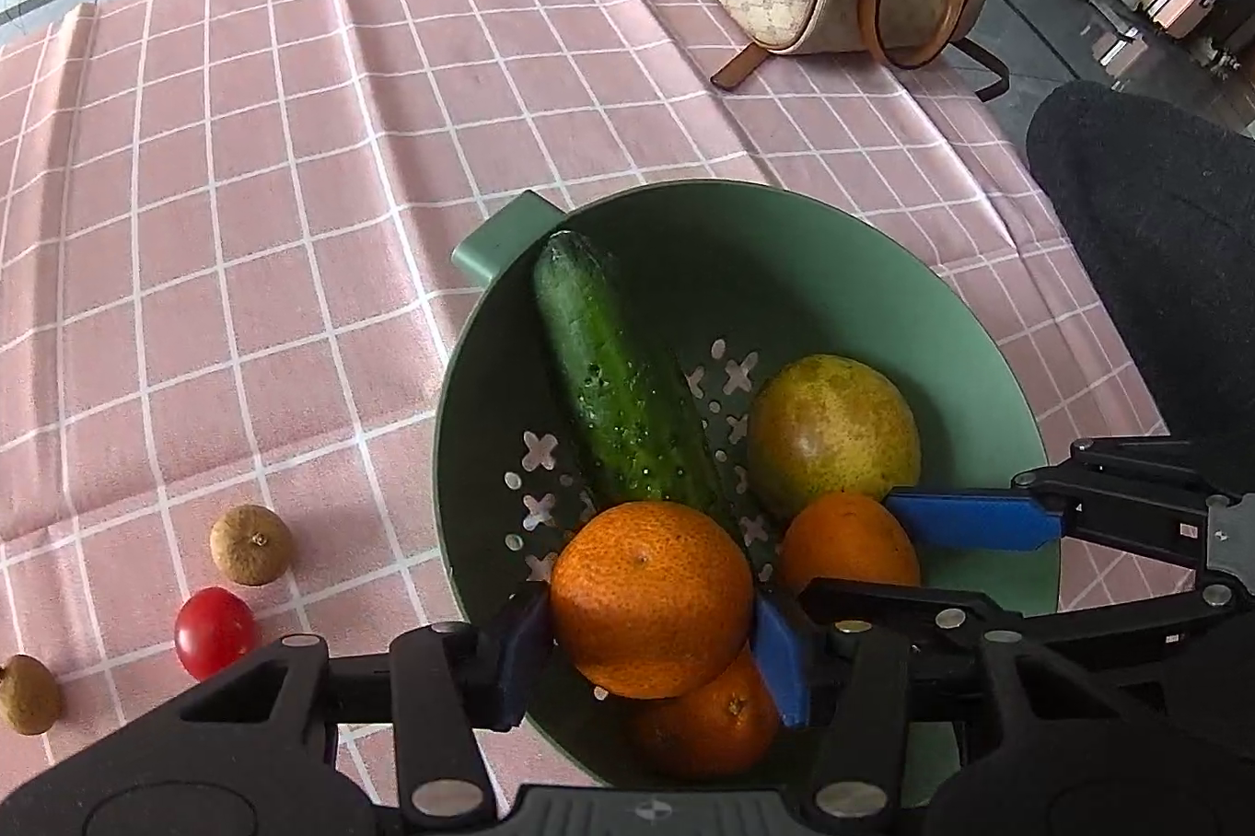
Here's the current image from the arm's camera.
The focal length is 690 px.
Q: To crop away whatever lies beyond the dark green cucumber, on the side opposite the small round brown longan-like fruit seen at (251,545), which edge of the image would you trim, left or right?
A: right
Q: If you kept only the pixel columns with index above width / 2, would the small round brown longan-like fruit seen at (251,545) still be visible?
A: no
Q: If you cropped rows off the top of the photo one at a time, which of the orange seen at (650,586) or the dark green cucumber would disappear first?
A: the dark green cucumber
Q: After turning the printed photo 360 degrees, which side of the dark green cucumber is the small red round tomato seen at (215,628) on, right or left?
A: left
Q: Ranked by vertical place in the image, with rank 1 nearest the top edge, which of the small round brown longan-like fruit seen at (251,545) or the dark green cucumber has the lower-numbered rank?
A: the dark green cucumber
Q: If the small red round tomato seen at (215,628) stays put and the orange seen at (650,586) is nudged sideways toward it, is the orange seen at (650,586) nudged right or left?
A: left
